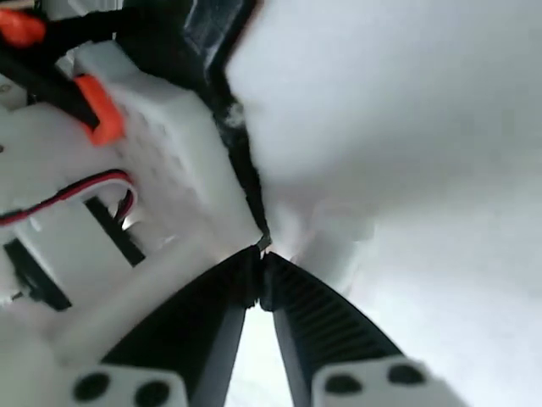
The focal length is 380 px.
From the look of it, pixel (x=42, y=23) is 13.1cm from the camera.
Pixel (x=114, y=219) is at a depth of 16.6cm.
distance from pixel (x=40, y=186) to pixel (x=142, y=29) is roughly 6.8cm
The estimated depth of pixel (x=429, y=351) from the camera is 13.9cm.
The camera's distance to pixel (x=142, y=29) comes out to 13.7cm.
